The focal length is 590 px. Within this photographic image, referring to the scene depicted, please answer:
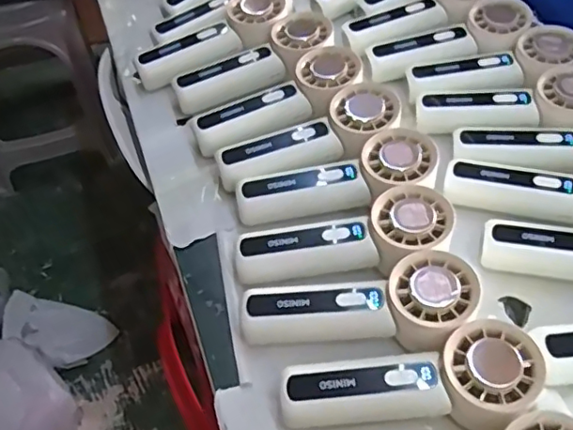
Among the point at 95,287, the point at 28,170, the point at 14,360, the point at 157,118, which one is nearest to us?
the point at 157,118

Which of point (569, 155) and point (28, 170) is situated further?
point (28, 170)

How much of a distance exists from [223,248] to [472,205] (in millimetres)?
202

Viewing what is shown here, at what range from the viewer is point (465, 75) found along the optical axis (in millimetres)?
551

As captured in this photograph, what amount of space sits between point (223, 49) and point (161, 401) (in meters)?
0.796

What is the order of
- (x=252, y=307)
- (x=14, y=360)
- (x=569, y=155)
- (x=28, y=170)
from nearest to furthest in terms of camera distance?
(x=252, y=307) < (x=569, y=155) < (x=14, y=360) < (x=28, y=170)

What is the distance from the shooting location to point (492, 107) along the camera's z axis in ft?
1.720

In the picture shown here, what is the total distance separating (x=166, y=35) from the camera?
59.7cm

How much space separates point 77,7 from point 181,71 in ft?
2.937

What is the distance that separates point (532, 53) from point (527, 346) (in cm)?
31.8

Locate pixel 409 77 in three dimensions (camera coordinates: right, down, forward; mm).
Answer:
(118, -132, 567)

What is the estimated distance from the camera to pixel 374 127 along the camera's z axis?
0.484 meters

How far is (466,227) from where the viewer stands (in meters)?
0.470

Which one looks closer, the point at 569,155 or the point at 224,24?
the point at 569,155

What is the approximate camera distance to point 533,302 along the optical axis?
439 millimetres

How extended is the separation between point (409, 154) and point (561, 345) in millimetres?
172

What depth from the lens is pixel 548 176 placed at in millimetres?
466

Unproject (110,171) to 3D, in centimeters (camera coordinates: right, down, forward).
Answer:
(-45.8, -11.4, 153.7)

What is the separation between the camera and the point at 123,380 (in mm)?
1178

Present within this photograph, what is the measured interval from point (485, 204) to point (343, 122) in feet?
0.433

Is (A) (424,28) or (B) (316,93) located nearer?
(B) (316,93)

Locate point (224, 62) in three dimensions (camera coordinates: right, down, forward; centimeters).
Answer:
(-5.8, -14.5, 56.1)

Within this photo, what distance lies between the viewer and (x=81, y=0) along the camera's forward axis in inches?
51.11
